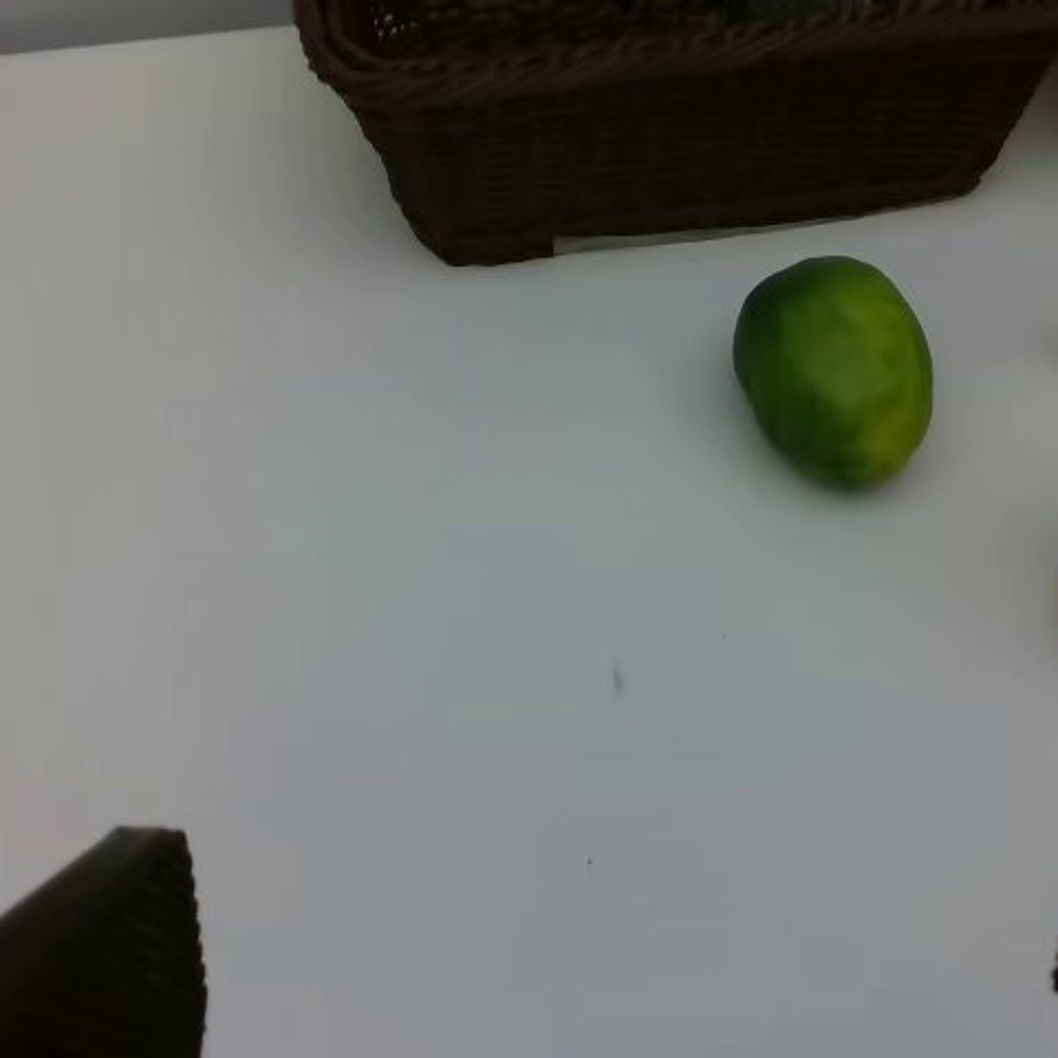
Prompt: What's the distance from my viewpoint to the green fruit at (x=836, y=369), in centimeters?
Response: 43.9

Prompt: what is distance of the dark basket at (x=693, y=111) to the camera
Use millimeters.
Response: 481

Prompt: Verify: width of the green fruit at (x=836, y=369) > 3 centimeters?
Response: Yes.

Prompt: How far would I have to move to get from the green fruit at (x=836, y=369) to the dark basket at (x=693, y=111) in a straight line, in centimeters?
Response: 11.5

